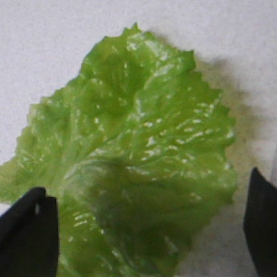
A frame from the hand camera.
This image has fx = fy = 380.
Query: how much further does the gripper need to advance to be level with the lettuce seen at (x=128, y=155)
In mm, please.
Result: 30 mm.
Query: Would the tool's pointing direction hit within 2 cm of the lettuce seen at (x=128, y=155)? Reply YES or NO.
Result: YES.
